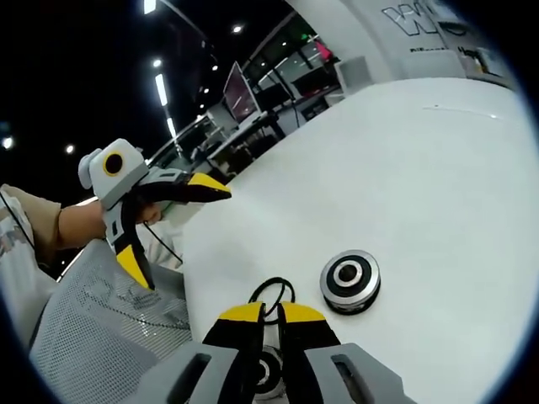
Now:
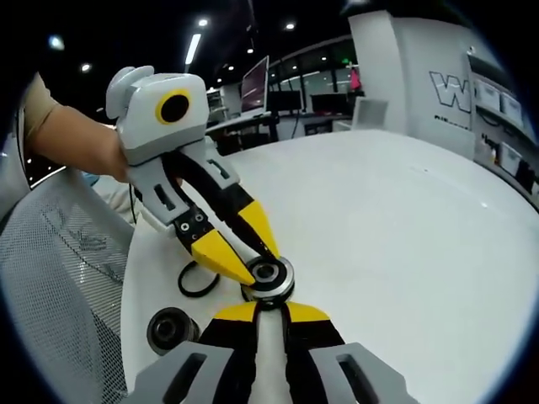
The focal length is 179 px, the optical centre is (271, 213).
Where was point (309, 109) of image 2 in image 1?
[297, 96]
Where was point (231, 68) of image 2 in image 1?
[206, 91]
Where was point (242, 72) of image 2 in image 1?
[220, 88]
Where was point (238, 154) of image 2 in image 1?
[252, 165]
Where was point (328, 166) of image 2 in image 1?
[346, 138]
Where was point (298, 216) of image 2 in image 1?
[345, 199]
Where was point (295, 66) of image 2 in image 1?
[263, 63]
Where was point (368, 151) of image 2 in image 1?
[373, 109]
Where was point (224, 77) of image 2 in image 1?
[205, 101]
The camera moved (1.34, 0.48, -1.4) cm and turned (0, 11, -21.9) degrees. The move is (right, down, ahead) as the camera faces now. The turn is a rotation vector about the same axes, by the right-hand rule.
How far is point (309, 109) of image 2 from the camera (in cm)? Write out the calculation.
In image 1: (297, 96)
Lens distortion: too large to triangulate
Depth by eye: about 330.5 cm
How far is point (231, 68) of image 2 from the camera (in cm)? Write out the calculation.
In image 1: (206, 91)
Lens distortion: too large to triangulate
Depth by eye: about 327.3 cm
